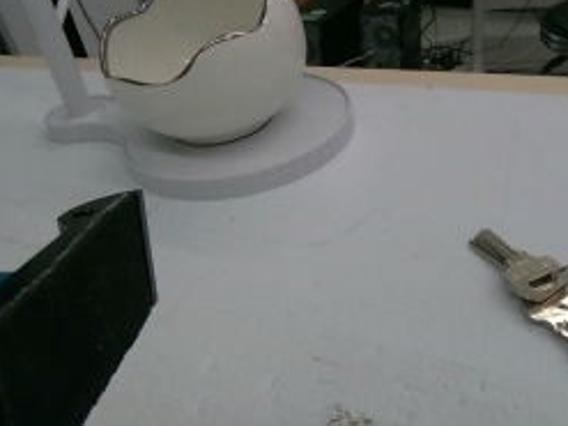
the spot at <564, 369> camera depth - 7.2 inches
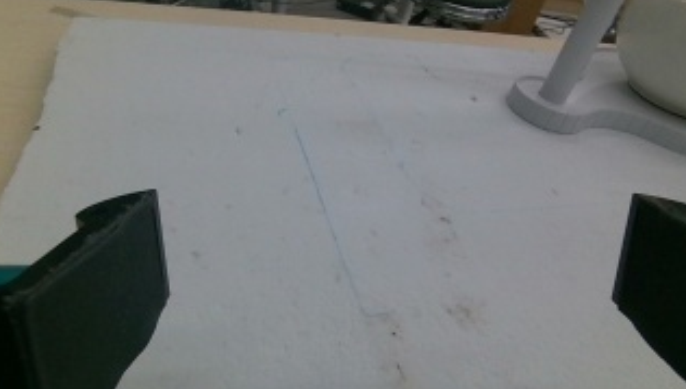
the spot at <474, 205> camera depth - 10.1 inches
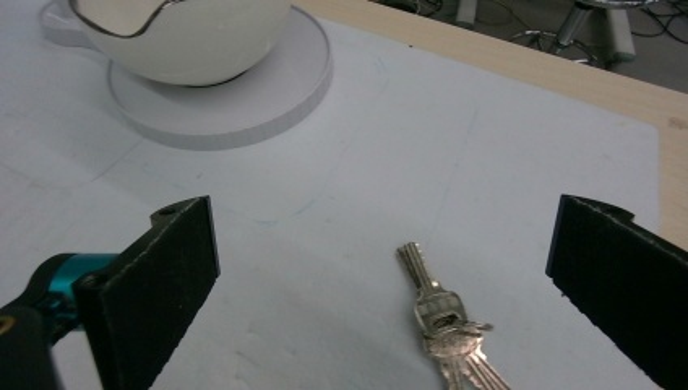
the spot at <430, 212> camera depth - 8.6 inches
